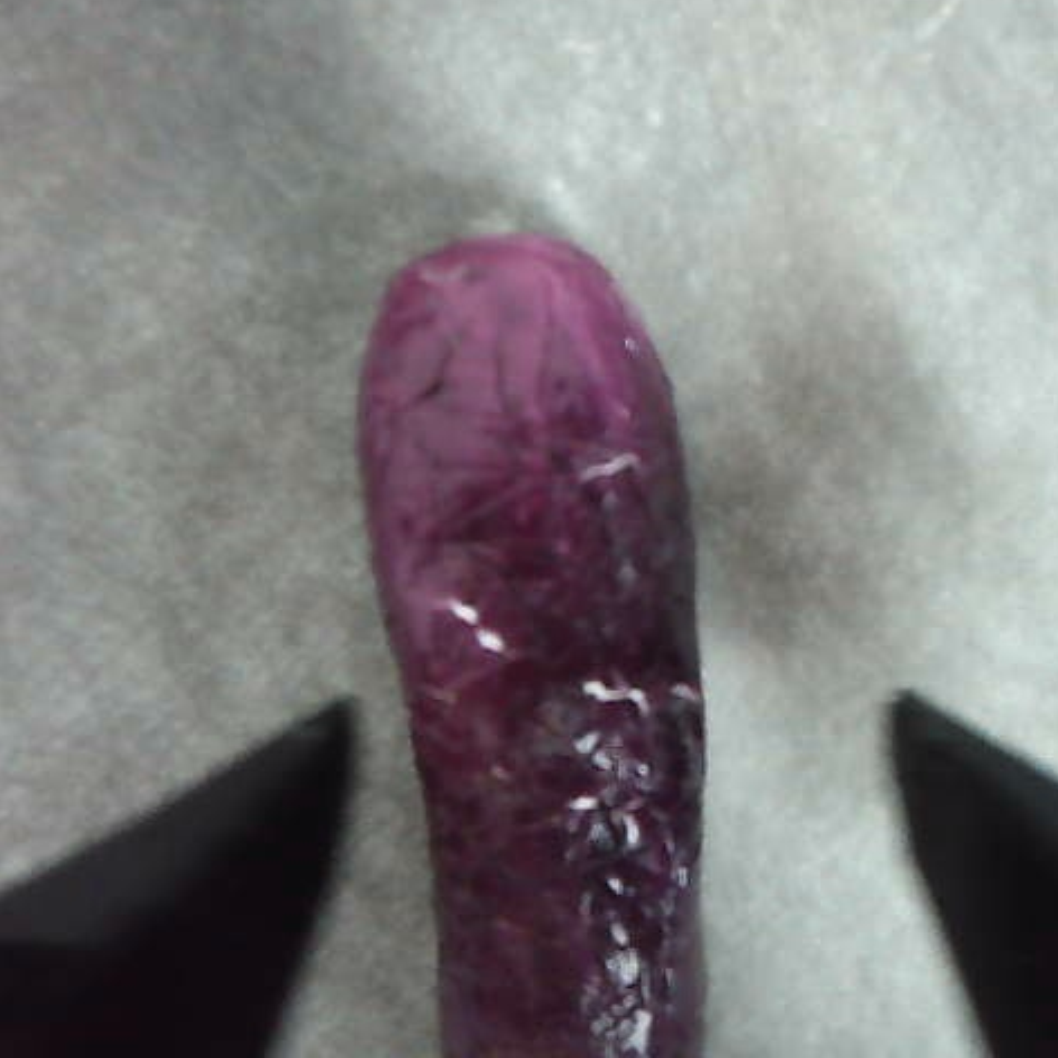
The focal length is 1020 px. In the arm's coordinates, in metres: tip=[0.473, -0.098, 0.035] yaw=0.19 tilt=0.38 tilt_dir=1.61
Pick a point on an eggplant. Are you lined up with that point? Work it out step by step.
Eggplant: at (541, 725)
Where the gripper would land: (621, 727)
Offset right in the image ≈ -0.010 m
Offset up in the image ≈ 0.005 m
Image right, in the arm's axes = (cos(yaw), sin(yaw)) = (cos(0.19), sin(0.19)) = (0.982, 0.189)
Image up, in the arm's axes = (-sin(yaw), cos(yaw)) = (-0.189, 0.982)
Move = offset right · image right + offset up · image up = -0.010 · (0.982, 0.189) + 0.005 · (-0.189, 0.982) = (-0.011, 0.003) m
Target = tip + move = (0.473, -0.098) + (-0.011, 0.003) = (0.462, -0.095) m
Length of the move = √((-0.011)² + 0.003²) = 0.011 m
Lined up (within 0.02 m)? 0.011 < 0.02, so yes
